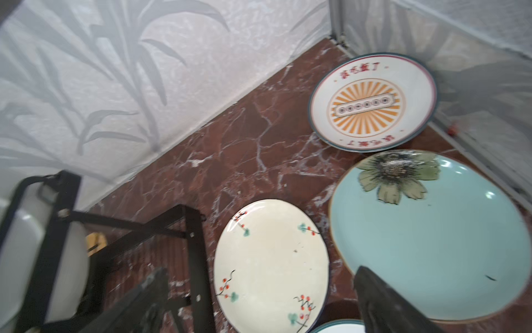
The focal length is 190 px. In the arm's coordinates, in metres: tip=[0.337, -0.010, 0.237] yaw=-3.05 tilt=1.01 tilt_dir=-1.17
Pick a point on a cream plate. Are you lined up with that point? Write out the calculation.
Cream plate: pixel (270, 259)
Where the gripper would land if it went straight down: (324, 272)
Error right in the image ≈ -0.088 m
Error up in the image ≈ 0.017 m
Image right, in the arm's axes = (cos(yaw), sin(yaw)) = (cos(-3.05), sin(-3.05)) = (-0.996, -0.091)
Image up, in the arm's axes = (-sin(yaw), cos(yaw)) = (0.091, -0.996)
Move = error right · image right + error up · image up = -0.088 · (-0.996, -0.091) + 0.017 · (0.091, -0.996) = (0.089, -0.009) m
Goal = tip + move = (0.337, -0.010) + (0.089, -0.009) = (0.426, -0.019) m
Length of the move = √(0.089² + (-0.009)²) = 0.089 m
Lined up (within 0.02 m)? 0.089 ≥ 0.02, so no
